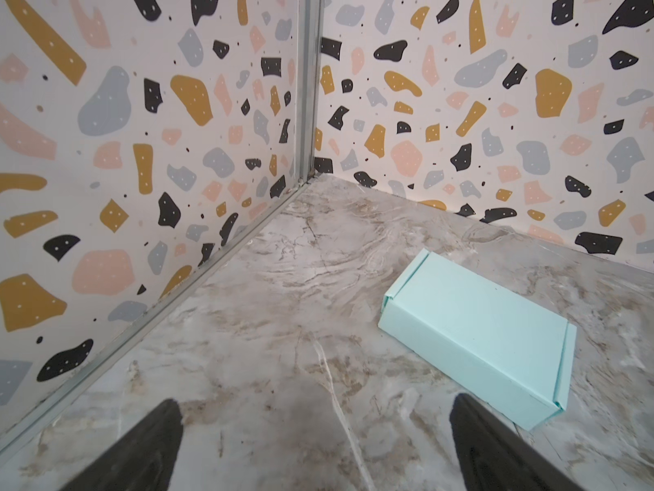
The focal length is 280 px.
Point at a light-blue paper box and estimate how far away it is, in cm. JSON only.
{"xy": [490, 338], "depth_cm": 25.2}
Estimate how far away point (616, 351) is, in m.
0.304
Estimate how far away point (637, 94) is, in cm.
35.4
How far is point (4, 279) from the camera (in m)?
0.222
